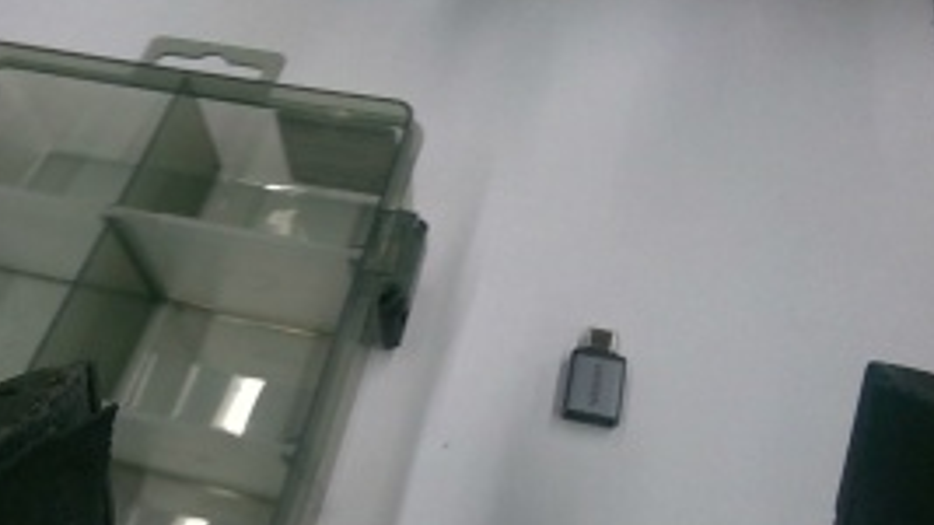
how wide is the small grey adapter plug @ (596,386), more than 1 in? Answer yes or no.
no
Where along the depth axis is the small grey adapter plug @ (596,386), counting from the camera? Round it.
19 cm
